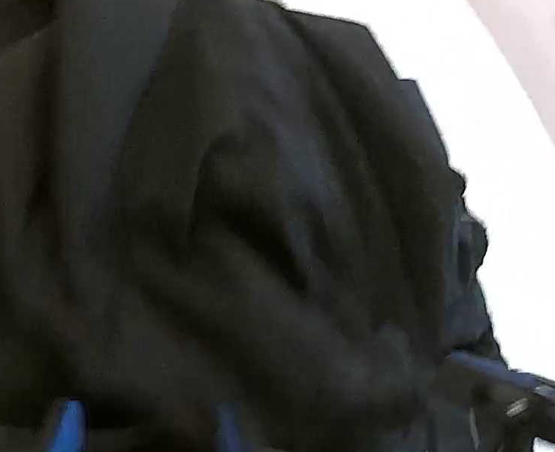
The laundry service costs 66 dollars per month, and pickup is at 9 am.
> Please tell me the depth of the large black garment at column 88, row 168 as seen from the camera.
136 millimetres
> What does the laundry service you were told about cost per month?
The laundry service costs 66 dollars per month.
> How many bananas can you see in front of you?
Zero
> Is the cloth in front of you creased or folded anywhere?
Yes, the cloth has visible folds and creases.
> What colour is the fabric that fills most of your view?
Black
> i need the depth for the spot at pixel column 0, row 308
123 millimetres
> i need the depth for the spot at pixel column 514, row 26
1752 millimetres
